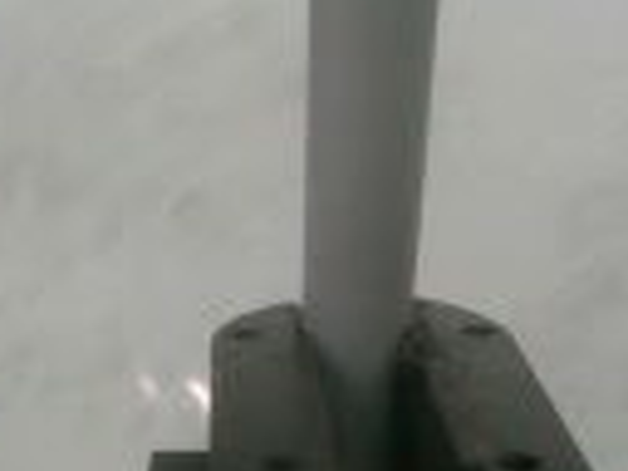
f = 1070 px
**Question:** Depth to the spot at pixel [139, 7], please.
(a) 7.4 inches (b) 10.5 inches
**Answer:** (b) 10.5 inches

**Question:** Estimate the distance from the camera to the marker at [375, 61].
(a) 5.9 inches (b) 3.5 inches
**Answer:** (b) 3.5 inches

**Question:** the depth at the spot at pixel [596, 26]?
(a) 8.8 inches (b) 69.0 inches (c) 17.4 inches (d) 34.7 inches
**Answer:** (a) 8.8 inches

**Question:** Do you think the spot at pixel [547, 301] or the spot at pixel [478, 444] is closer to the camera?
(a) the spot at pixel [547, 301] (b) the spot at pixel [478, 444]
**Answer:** (b) the spot at pixel [478, 444]

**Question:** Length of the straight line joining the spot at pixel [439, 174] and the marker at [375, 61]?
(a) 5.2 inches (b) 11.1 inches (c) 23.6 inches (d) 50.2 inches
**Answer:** (a) 5.2 inches

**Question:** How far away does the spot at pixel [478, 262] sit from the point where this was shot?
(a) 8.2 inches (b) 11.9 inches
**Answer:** (a) 8.2 inches

